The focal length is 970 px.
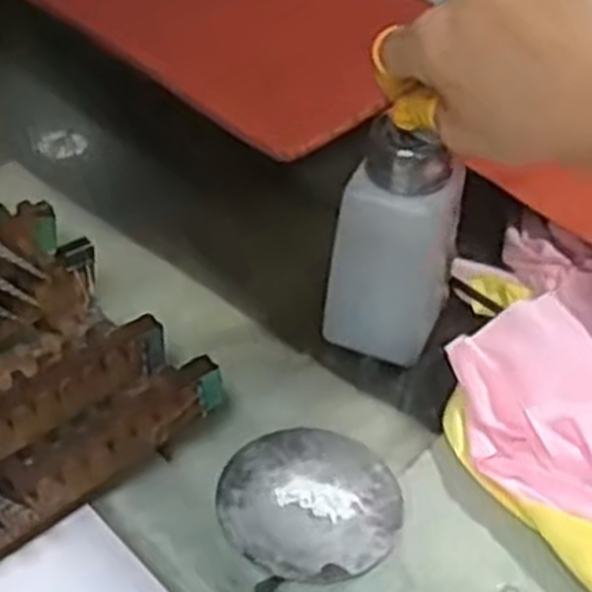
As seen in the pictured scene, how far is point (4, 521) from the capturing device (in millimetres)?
377

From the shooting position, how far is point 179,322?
1.836 feet

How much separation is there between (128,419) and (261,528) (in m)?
0.080

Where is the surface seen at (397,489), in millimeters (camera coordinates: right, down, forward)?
(48, 93, 470)

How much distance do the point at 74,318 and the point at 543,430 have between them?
0.796 ft

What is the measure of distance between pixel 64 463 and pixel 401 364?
193 millimetres

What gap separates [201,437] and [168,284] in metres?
0.119

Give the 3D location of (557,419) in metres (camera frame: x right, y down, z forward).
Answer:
(0.121, 0.059, 0.472)

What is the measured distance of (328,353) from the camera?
52.9 centimetres

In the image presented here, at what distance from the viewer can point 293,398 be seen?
51.4 cm

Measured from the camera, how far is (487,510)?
0.466 meters

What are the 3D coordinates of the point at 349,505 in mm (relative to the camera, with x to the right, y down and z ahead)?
(25, 98, 456)

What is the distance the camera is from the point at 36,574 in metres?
0.422

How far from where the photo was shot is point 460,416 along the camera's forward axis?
49.3 cm

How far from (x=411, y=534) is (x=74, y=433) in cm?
16.3

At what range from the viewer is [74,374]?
0.450 meters

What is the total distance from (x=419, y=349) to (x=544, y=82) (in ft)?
0.615

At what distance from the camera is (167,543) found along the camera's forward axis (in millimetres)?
450
